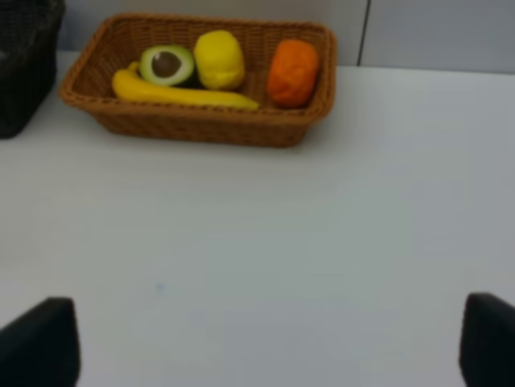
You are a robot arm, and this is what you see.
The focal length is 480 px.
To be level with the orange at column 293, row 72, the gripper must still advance 0.45 m.
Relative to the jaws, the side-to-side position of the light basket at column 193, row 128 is 0.07 m left.
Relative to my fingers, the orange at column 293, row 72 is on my right.
